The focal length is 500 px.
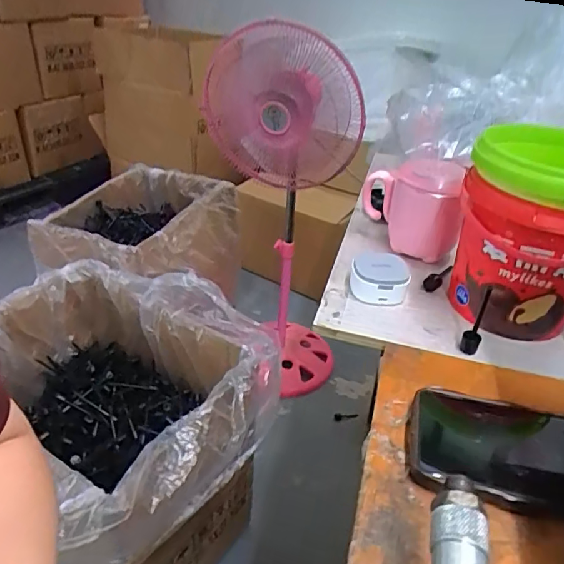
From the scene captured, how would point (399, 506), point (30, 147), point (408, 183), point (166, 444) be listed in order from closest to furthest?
point (399, 506), point (408, 183), point (166, 444), point (30, 147)

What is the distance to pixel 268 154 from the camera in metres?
1.095

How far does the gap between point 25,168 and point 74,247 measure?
1.253 metres

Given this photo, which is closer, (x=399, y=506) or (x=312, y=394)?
(x=399, y=506)

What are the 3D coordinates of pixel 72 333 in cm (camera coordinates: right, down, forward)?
(-41.6, 10.3, 99.5)

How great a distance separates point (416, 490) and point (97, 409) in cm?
68.8

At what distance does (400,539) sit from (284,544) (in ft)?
2.577

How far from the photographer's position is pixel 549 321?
1.388 feet

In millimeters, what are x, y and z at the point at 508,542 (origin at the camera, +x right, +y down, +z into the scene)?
(127, 147, 281)

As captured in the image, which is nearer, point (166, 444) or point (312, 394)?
point (166, 444)

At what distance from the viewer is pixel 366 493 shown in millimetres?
304

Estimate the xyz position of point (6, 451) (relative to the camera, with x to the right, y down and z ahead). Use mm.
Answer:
(-149, 92, 271)

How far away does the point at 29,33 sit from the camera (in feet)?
6.714

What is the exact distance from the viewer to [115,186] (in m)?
1.359

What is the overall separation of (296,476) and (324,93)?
80.7 cm

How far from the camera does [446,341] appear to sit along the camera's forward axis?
429 millimetres

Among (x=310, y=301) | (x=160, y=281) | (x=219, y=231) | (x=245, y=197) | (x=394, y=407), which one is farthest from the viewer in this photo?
(x=310, y=301)

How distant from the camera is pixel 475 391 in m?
0.363

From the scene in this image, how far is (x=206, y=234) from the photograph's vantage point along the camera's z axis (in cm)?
123.9

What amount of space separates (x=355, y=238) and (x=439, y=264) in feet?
0.327

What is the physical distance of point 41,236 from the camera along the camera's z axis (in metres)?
1.131

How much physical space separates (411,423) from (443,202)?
0.243 metres
